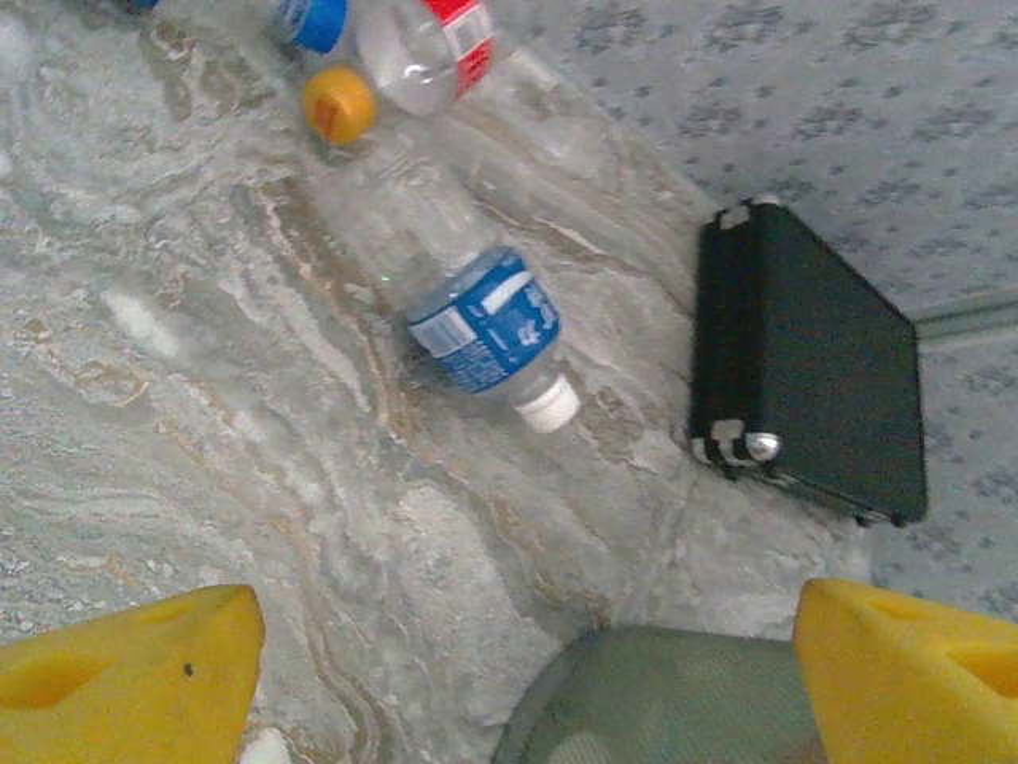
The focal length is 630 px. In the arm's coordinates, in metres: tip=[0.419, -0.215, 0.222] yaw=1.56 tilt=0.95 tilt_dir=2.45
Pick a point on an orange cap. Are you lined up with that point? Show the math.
Orange cap: pixel (341, 105)
Going straight down, the gripper lands at: (182, 565)
Offset right in the picture ≈ 0.029 m
Offset up in the picture ≈ 0.191 m
Picture right, in the arm's axes = (cos(yaw), sin(yaw)) = (cos(1.56), sin(1.56)) = (0.011, 1.000)
Picture up, in the arm's axes = (-sin(yaw), cos(yaw)) = (-1.000, 0.011)
Move = offset right · picture right + offset up · picture up = 0.029 · (0.011, 1.000) + 0.191 · (-1.000, 0.011) = (-0.191, 0.031) m
New position = tip + move = (0.419, -0.215) + (-0.191, 0.031) = (0.228, -0.184) m
Length of the move = √((-0.191)² + 0.031²) = 0.193 m
Lined up (within 0.02 m)? 0.193 ≥ 0.02, so no
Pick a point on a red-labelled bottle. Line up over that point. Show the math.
Red-labelled bottle: pixel (422, 46)
Going straight down, the gripper lands at: (182, 565)
Offset right in the picture ≈ 0.060 m
Offset up in the picture ≈ 0.232 m
Picture right, in the arm's axes = (cos(yaw), sin(yaw)) = (cos(1.56), sin(1.56)) = (0.011, 1.000)
Picture up, in the arm's axes = (-sin(yaw), cos(yaw)) = (-1.000, 0.011)
Move = offset right · picture right + offset up · picture up = 0.060 · (0.011, 1.000) + 0.232 · (-1.000, 0.011) = (-0.231, 0.063) m
New position = tip + move = (0.419, -0.215) + (-0.231, 0.063) = (0.188, -0.152) m
Length of the move = √((-0.231)² + 0.063²) = 0.239 m
Already lined up (within 0.02 m)? 0.239 ≥ 0.02, so no
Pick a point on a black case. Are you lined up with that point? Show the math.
Black case: pixel (812, 358)
Going straight down, the gripper lands at: (182, 565)
Offset right in the picture ≈ 0.396 m
Offset up in the picture ≈ 0.140 m
Picture right, in the arm's axes = (cos(yaw), sin(yaw)) = (cos(1.56), sin(1.56)) = (0.011, 1.000)
Picture up, in the arm's axes = (-sin(yaw), cos(yaw)) = (-1.000, 0.011)
Move = offset right · picture right + offset up · picture up = 0.396 · (0.011, 1.000) + 0.140 · (-1.000, 0.011) = (-0.136, 0.398) m
New position = tip + move = (0.419, -0.215) + (-0.136, 0.398) = (0.283, 0.183) m
Length of the move = √((-0.136)² + 0.398²) = 0.421 m
Lined up (within 0.02 m)? 0.421 ≥ 0.02, so no
